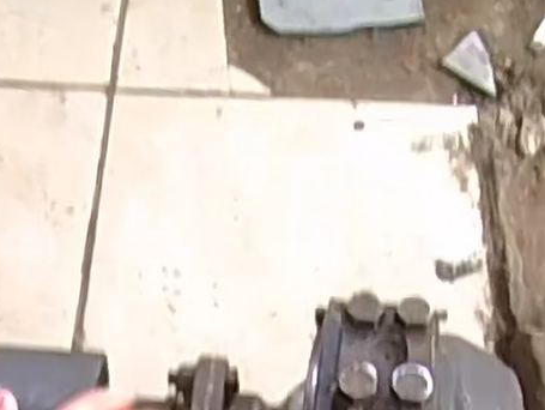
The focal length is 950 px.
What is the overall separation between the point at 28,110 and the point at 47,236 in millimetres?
156

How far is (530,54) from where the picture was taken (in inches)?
41.86

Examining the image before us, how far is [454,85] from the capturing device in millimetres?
1045

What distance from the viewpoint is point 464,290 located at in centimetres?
91.7

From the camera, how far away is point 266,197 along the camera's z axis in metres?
0.97

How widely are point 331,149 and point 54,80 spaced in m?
0.31

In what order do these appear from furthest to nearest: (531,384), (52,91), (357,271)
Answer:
(52,91), (357,271), (531,384)

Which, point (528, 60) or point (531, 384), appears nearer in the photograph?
point (531, 384)

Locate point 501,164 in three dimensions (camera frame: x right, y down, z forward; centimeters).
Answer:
(23.9, -4.2, 98.5)

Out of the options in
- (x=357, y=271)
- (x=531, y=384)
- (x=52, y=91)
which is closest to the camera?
(x=531, y=384)

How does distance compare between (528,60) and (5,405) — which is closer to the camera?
(5,405)

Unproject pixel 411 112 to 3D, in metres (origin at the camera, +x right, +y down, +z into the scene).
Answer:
(0.150, -0.100, 1.021)

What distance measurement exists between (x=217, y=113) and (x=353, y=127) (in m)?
0.15

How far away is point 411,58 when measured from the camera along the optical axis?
41.82 inches

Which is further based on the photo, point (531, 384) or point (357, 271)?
point (357, 271)

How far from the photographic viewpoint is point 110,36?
106.7cm

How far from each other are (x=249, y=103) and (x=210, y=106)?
0.04 m

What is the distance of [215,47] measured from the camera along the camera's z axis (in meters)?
1.06

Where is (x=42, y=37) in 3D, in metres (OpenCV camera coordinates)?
(-0.255, -0.185, 1.063)

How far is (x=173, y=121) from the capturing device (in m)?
1.01

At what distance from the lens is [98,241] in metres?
0.94

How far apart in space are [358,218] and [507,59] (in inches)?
10.51

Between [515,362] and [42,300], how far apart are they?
45.0 centimetres
